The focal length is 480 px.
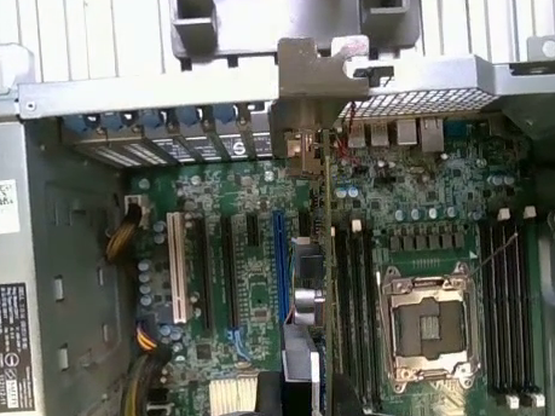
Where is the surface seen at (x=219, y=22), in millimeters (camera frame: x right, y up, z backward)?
(-48, 153, -404)

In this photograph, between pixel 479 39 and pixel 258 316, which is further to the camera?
pixel 479 39

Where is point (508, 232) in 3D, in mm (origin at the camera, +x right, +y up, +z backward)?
(183, -20, -379)

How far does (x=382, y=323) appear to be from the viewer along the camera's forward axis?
0.372 metres

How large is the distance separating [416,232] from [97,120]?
9.72 inches

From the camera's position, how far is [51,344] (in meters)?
0.244

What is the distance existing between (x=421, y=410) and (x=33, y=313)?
29.7 centimetres

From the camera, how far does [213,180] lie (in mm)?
380

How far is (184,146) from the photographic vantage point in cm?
31.0

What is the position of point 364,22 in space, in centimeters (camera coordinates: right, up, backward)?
(6.8, 14.6, -38.7)

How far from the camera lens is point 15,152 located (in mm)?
234

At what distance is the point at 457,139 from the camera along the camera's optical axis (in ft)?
1.257

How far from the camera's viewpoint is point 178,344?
0.372 m

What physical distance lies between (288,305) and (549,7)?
32.6cm

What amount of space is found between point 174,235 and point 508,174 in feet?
0.867

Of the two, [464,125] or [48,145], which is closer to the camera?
[48,145]

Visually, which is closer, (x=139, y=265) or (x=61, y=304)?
(x=61, y=304)

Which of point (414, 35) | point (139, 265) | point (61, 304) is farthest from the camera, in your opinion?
point (414, 35)

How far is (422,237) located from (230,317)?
162 mm

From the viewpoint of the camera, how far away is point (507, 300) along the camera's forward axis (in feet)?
1.236

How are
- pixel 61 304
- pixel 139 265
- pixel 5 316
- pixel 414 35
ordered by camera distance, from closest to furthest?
pixel 5 316
pixel 61 304
pixel 139 265
pixel 414 35

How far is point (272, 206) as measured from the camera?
1.243 feet

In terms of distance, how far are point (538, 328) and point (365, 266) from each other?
0.148 metres
